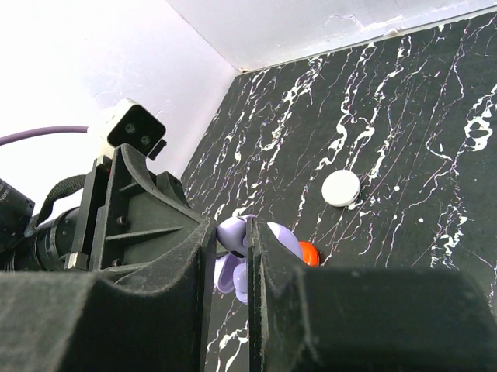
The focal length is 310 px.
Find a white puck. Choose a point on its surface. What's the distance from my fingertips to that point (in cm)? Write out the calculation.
Where the fingertips would meet: pixel (232, 223), depth ~ 14.9 cm
White puck: pixel (340, 189), depth ~ 38.5 cm
Forward = object depth - fingertip depth = 38.5 - 14.9 = 23.6 cm
Right of the fingertips ~ 12.3 cm
Down from the fingertips ~ -1.6 cm
Straight-line distance = sqrt(forward**2 + right**2 + down**2) = sqrt(23.6**2 + 12.3**2 + (-1.6)**2) = 26.7 cm
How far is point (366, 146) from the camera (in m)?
0.408
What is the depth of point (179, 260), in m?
0.089
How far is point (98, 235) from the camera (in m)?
0.187
